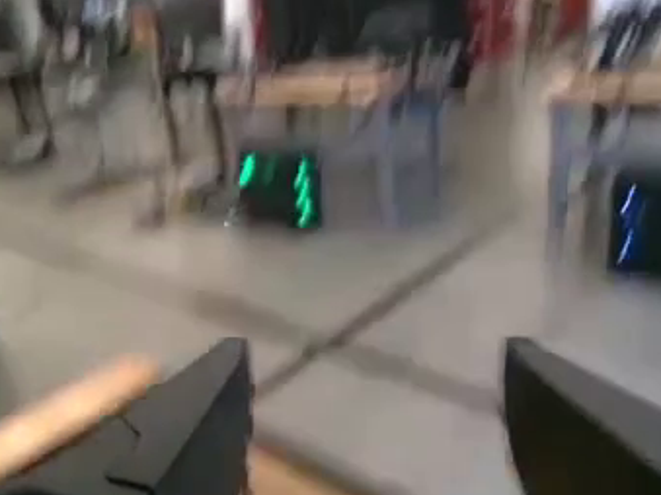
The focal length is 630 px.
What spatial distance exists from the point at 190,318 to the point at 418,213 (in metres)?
1.576

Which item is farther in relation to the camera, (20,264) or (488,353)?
(20,264)

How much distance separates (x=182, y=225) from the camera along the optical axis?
4250 millimetres

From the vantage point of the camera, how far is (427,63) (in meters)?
3.620

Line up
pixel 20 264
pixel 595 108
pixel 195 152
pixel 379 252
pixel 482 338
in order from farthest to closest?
1. pixel 195 152
2. pixel 20 264
3. pixel 379 252
4. pixel 595 108
5. pixel 482 338

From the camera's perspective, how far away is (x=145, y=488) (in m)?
0.059

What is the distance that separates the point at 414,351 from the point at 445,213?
1477 millimetres

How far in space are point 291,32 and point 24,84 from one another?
2.449 metres

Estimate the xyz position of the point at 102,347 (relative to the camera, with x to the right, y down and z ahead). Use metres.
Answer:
(-1.015, 0.447, 2.771)

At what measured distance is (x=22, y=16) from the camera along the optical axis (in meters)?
4.694

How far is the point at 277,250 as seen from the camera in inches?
143.12

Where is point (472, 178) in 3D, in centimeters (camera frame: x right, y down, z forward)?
(94.5, -45.9, 426.2)

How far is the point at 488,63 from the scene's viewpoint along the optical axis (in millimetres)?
4592

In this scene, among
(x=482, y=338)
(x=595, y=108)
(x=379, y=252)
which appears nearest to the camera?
(x=482, y=338)

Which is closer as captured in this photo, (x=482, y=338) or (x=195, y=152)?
(x=482, y=338)

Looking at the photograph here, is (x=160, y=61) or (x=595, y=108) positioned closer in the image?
(x=595, y=108)

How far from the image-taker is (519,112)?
4789mm

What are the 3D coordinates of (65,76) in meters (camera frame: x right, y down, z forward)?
(-2.052, -1.316, 4.856)

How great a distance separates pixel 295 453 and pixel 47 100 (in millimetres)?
4914

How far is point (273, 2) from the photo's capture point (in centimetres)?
366.6

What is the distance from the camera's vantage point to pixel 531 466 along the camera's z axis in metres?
0.093

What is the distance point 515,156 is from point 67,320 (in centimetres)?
315.8

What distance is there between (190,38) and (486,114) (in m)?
2.311
